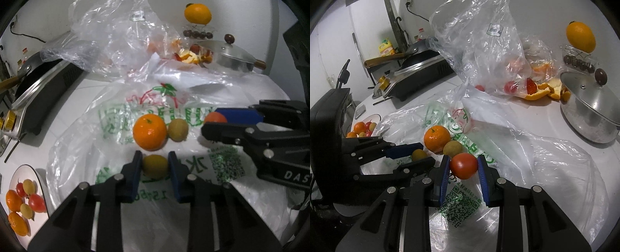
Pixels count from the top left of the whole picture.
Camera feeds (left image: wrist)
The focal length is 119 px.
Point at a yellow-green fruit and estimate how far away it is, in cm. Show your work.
Pixel: (177, 130)
Endpoints: (178, 118), (178, 142)
Apparent size = 142 - 118 = 24 px
True size ≈ 2.8 cm
Distance = focal length · true size / apparent size = 119 · 2.8 / 24 = 13.9 cm
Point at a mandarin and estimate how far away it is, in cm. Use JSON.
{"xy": [149, 132], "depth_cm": 12.1}
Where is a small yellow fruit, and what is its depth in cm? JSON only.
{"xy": [155, 166], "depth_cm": 10.4}
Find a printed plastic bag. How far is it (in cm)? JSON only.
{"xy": [120, 124], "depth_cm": 15.6}
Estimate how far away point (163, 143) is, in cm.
14.4
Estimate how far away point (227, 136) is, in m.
0.08
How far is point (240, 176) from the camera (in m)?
0.10
